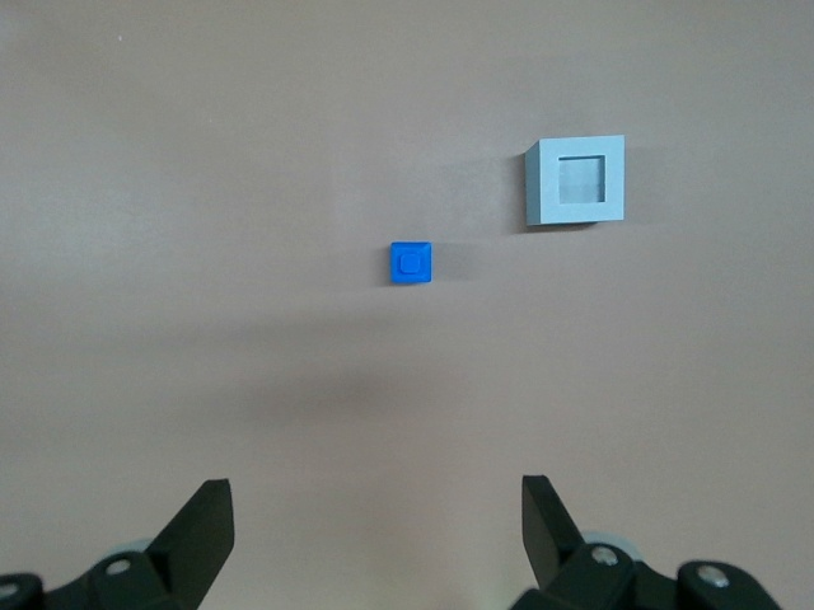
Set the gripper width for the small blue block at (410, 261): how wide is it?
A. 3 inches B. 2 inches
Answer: B. 2 inches
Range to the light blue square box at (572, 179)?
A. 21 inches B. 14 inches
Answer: A. 21 inches
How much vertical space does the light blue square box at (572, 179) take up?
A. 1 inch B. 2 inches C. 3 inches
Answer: C. 3 inches
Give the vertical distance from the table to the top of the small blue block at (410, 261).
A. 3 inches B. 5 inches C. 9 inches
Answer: A. 3 inches
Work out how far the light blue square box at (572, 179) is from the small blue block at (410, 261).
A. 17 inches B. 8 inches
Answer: B. 8 inches
